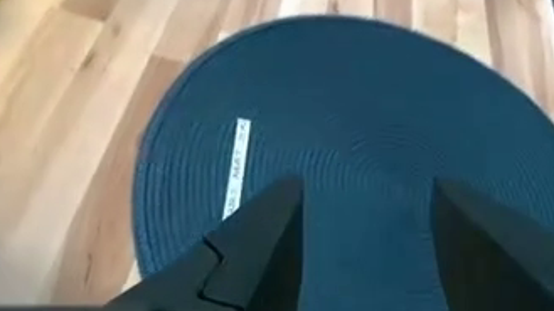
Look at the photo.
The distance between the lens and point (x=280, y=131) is 42.3 centimeters.
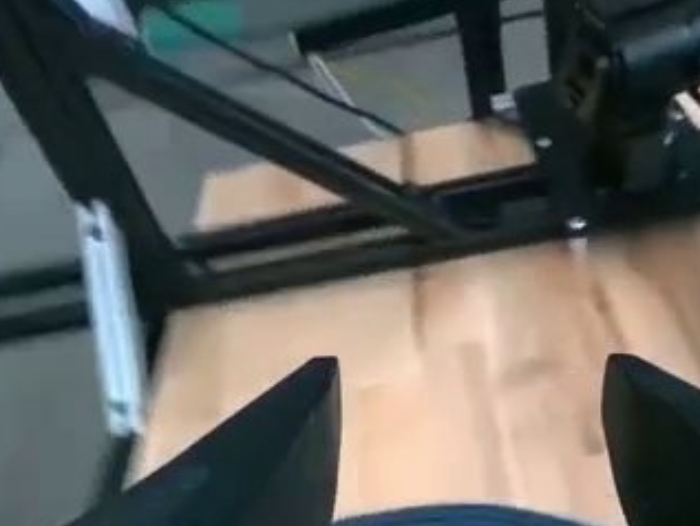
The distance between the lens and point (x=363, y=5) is 79.5 centimeters.
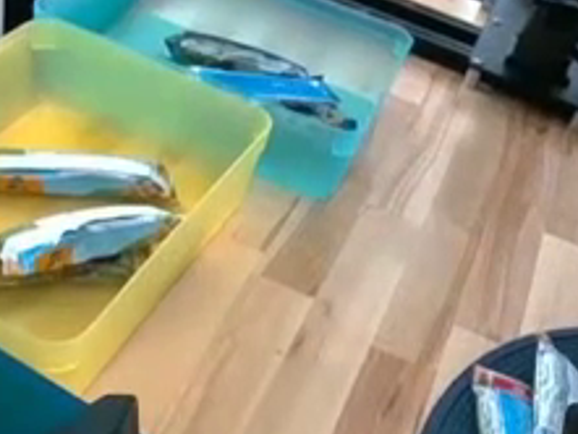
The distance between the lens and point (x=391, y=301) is 55.6 centimeters.
